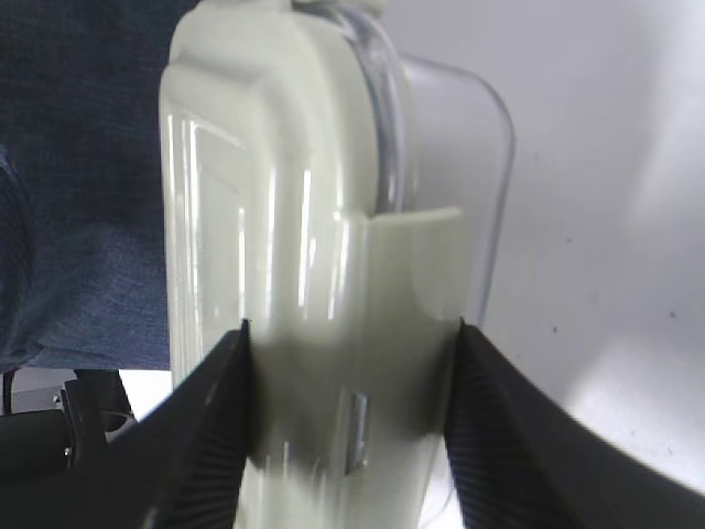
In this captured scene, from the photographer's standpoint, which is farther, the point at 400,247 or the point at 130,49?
the point at 130,49

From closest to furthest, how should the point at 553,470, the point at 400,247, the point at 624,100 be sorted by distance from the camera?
1. the point at 553,470
2. the point at 400,247
3. the point at 624,100

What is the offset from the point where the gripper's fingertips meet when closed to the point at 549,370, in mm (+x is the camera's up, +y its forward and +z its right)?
(-7, 20, 51)

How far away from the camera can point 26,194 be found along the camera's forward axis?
0.501ft

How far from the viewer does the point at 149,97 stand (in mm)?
205

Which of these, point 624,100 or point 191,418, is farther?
point 624,100

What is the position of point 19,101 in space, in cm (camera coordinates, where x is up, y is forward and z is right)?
(4.6, 17.5, -10.8)

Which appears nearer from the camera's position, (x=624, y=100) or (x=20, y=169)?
(x=624, y=100)

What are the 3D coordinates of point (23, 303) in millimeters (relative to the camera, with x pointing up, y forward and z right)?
(-17, 158, -96)

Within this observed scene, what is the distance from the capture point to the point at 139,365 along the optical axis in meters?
0.280

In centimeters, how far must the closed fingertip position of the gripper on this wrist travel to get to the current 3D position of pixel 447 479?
6.9

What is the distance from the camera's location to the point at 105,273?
221 millimetres

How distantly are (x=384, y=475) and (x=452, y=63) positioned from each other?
0.383ft

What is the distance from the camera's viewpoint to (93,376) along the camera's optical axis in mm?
497

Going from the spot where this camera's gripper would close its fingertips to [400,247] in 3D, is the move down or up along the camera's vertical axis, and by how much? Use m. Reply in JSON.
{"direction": "up", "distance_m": 0.025}

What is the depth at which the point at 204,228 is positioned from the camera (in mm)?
138

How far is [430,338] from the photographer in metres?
0.101

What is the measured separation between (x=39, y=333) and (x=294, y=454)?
18.5cm

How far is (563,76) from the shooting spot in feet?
0.443

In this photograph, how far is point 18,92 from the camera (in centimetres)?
17.5

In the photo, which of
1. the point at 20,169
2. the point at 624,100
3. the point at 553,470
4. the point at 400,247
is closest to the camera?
the point at 553,470

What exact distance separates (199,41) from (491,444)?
0.357 feet

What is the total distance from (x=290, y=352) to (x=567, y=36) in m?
0.101

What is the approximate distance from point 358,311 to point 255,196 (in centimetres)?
3.1

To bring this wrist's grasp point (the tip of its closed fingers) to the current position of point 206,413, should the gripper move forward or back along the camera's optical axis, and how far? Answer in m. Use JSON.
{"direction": "back", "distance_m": 0.040}

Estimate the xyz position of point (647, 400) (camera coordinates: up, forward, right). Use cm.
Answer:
(-3.5, 12.1, 6.5)

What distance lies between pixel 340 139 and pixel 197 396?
0.048 metres
